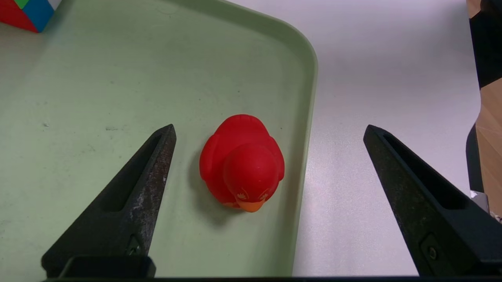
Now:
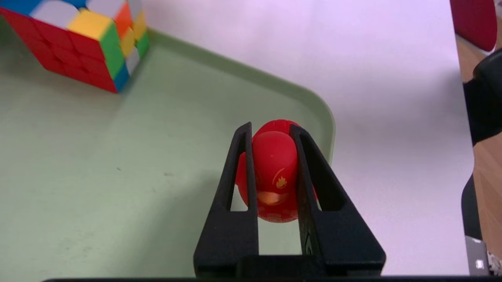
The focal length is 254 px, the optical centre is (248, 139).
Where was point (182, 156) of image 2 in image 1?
[126, 105]
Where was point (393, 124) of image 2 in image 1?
[388, 61]
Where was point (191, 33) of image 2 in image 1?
out of view
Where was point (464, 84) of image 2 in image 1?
[470, 18]
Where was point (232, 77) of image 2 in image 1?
[189, 11]
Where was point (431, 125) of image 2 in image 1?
[432, 61]
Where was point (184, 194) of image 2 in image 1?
[129, 149]
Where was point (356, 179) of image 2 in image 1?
[343, 125]
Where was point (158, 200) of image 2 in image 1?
[95, 159]
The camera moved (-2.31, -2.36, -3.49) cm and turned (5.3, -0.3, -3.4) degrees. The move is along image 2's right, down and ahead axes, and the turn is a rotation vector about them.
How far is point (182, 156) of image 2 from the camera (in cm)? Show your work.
In image 1: (126, 105)
Lens distortion: small
With the camera's turn undone = (126, 105) rotated by (-5.3, 0.3, 3.4) degrees = (130, 122)
Parallax in x = 130 − 182 = -52 px
Pixels from centre = 130 − 248 = -118 px
Depth = (focal length × move right − pixels from centre × move ahead) / parallax = (254 × (-2.31) − (-118) × (-3.49)) / (-52) = (-586.74 − 411.82) / (-52) = -998.56 / (-52) = 19.2 cm
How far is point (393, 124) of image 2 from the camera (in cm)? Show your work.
In image 1: (388, 61)
Lens distortion: small
With the camera's turn undone = (388, 61) rotated by (-5.3, 0.3, 3.4) degrees = (390, 94)
Parallax in y = 94 − 124 = -30 px
Pixels from centre = 94 − 139 = -45 px
Depth = (focal length × move down − pixels from centre × move ahead) / parallax = (254 × (-2.36) − (-45) × (-3.49)) / (-30) = (-599.44 − 157.05) / (-30) = -756.49 / (-30) = 25.2 cm
